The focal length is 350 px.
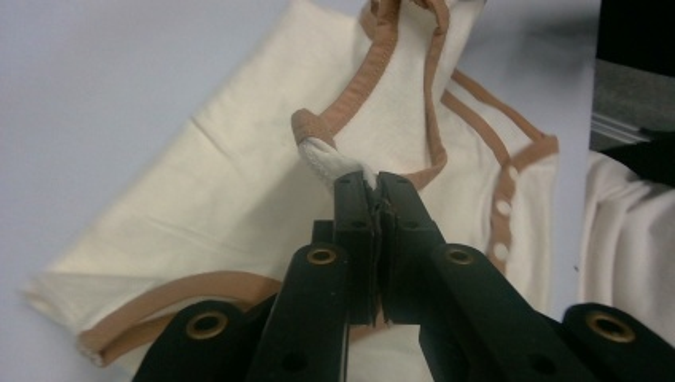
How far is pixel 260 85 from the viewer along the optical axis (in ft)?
0.797

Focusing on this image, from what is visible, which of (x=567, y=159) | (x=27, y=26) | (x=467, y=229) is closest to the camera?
(x=467, y=229)

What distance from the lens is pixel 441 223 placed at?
190 millimetres

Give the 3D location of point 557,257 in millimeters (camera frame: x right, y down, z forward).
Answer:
(119, 35, 185)

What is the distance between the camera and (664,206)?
250 millimetres

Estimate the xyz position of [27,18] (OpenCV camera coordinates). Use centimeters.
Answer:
(-24.4, -13.6, 27.1)

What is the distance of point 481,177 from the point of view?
210mm

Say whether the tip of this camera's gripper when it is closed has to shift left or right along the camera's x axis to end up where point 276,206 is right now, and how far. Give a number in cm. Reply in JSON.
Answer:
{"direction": "left", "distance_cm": 4.3}

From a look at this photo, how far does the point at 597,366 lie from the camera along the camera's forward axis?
0.166 feet

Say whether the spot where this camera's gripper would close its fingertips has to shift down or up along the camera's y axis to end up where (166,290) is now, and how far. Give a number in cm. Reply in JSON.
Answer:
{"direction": "down", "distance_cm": 3.7}

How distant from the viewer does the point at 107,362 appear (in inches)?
5.11

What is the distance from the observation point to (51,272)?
0.163 meters

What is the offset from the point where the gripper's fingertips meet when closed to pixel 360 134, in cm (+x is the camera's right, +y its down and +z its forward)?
(0.4, -4.2, 9.4)

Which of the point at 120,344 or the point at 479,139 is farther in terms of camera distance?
the point at 479,139

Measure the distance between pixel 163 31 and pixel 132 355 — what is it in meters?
0.242

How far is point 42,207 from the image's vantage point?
181 mm

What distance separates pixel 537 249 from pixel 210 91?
22.4 centimetres

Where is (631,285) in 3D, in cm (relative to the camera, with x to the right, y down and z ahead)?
(18.0, 5.8, 21.0)

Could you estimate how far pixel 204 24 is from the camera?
28.0cm

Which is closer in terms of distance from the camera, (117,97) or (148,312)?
(148,312)

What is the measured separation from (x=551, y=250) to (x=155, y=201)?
0.709ft

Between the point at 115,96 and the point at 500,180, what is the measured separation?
0.253 meters

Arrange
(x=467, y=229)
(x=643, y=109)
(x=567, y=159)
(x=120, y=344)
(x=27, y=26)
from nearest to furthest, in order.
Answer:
(x=120, y=344) < (x=467, y=229) < (x=567, y=159) < (x=27, y=26) < (x=643, y=109)

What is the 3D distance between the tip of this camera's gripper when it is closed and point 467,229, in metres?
0.098

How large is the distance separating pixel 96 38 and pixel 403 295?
305 millimetres

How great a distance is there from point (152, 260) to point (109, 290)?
0.022 meters

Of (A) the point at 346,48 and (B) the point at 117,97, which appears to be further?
(A) the point at 346,48
